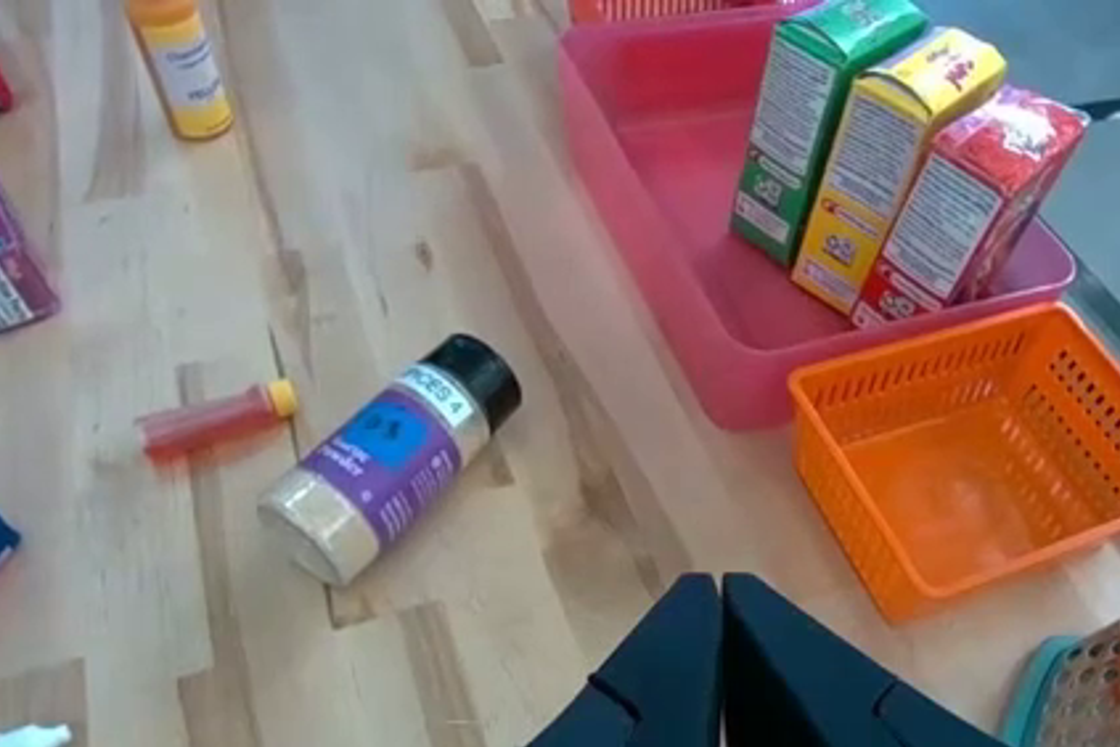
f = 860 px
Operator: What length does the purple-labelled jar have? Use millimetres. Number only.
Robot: 115
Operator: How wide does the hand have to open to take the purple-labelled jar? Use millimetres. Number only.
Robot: 48
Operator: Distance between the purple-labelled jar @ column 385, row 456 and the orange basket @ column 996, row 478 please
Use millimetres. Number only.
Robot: 281
